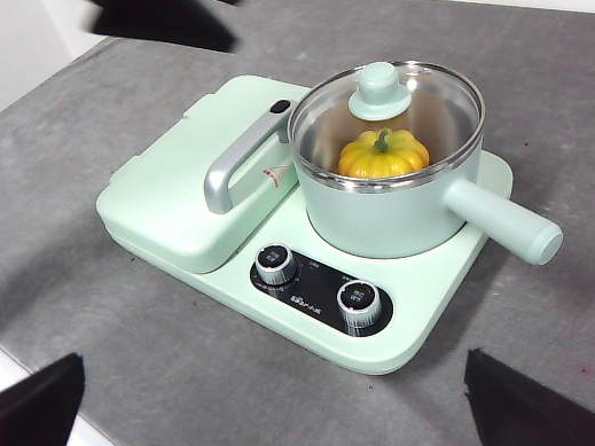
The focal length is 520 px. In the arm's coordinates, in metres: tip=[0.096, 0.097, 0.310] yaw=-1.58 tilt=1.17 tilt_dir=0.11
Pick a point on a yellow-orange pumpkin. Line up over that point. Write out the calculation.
Yellow-orange pumpkin: at (382, 154)
Where the gripper would land: below the image
Error right in the image ≈ 0.048 m
Error up in the image ≈ 0.311 m
Image right, in the arm's axes = (cos(yaw), sin(yaw)) = (cos(-1.58), sin(-1.58)) = (-0.009, -1.000)
Image up, in the arm's axes = (-sin(yaw), cos(yaw)) = (1.000, -0.009)
Move = error right × image right + error up × image up = 0.048 × (-0.009, -1.000) + 0.311 × (1.000, -0.009) = (0.311, -0.051) m
New position = tip + move = (0.096, 0.097) + (0.311, -0.051) = (0.407, 0.046) m
Distance to move = √(0.311² + (-0.051)²) = 0.315 m
Lined up before the move (within 0.02 m)? 0.315 ≥ 0.02, so no
